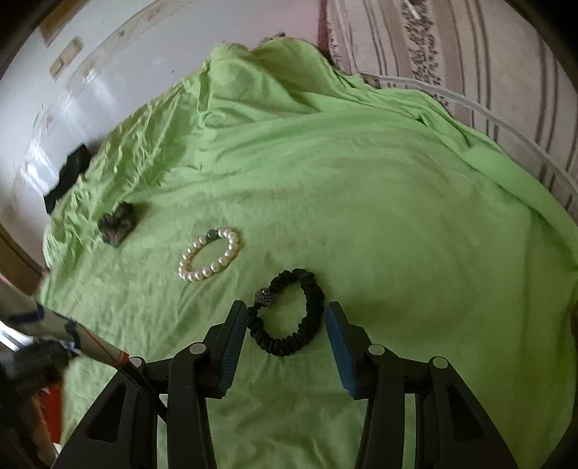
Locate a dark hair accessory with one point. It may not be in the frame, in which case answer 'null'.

(117, 224)

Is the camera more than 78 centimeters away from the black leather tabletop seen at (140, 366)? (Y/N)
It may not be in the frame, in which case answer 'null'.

null

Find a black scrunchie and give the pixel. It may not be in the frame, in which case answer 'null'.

(310, 306)

